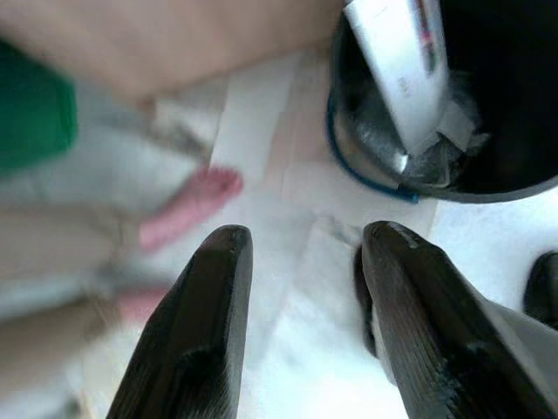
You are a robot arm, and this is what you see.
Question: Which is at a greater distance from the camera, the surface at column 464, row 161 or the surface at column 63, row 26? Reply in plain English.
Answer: The surface at column 464, row 161 is further.

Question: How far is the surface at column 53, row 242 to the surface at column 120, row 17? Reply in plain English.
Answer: Looks like 11.4 inches.

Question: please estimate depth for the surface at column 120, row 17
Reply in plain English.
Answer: Close to 16.6 inches.

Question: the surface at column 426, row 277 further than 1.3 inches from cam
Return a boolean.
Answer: true

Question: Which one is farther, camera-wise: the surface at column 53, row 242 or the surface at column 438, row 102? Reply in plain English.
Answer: Probably the surface at column 438, row 102.

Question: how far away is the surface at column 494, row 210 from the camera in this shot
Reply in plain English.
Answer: Its depth is about 23.7 inches.

